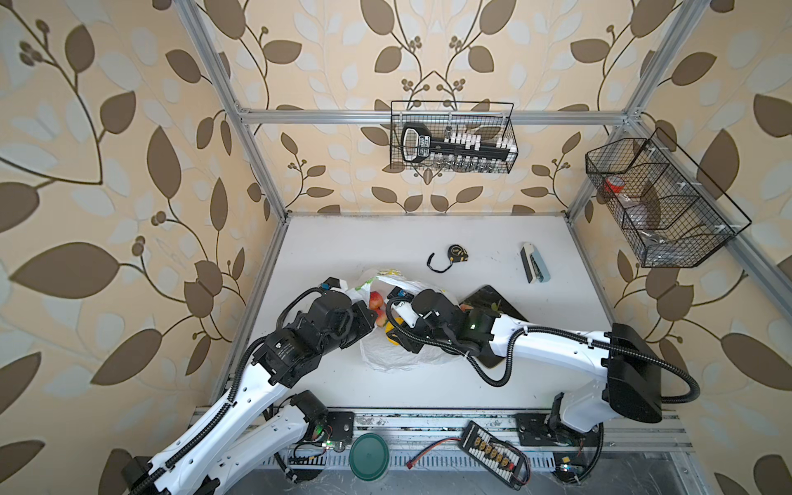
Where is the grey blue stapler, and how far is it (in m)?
(532, 262), 1.042 m
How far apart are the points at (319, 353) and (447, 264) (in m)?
0.65
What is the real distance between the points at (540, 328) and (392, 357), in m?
0.43
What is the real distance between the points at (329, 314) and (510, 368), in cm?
31.5
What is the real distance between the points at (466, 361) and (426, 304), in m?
0.12
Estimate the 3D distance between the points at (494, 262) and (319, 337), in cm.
73.9
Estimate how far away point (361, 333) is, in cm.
62.8
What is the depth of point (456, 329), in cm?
58.2
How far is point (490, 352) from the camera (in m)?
0.55
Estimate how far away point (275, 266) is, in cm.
108.6
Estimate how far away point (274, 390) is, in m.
0.46
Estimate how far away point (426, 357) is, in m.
0.76
